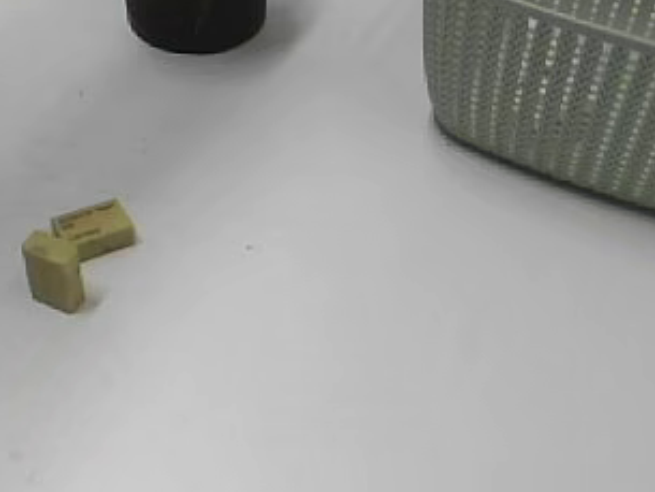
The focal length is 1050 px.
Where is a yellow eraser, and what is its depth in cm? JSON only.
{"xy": [52, 258], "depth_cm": 42.9}
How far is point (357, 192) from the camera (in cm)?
50.2
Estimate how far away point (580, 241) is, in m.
0.484
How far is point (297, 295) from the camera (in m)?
0.460
